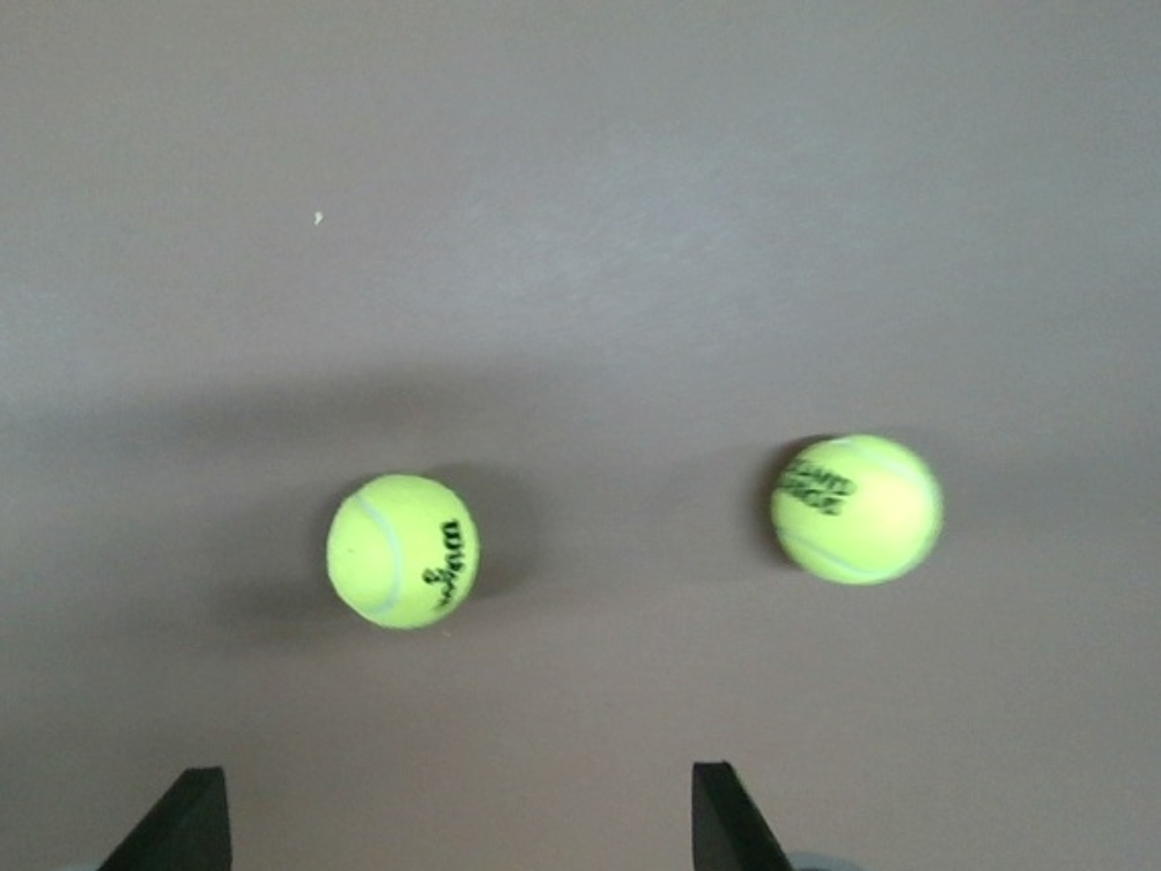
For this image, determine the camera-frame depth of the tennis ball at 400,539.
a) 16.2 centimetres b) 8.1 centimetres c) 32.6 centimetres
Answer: c
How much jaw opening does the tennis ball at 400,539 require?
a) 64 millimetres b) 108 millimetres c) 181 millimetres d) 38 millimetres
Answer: a
